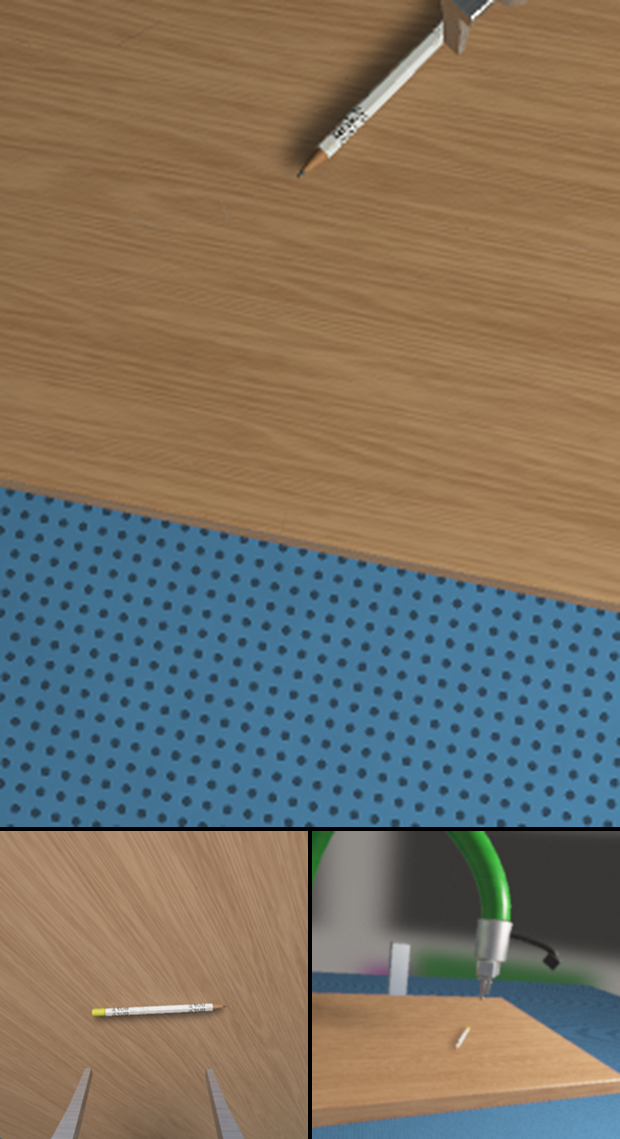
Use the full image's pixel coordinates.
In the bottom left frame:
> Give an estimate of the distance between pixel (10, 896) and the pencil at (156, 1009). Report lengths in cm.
around 15.0 cm
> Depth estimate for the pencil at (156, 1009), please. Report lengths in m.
around 0.226 m
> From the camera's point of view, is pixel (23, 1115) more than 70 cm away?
no
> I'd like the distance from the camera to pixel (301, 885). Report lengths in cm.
around 17.5 cm
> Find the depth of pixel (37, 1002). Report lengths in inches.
around 8.7 in
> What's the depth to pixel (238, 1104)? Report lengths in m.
around 0.338 m
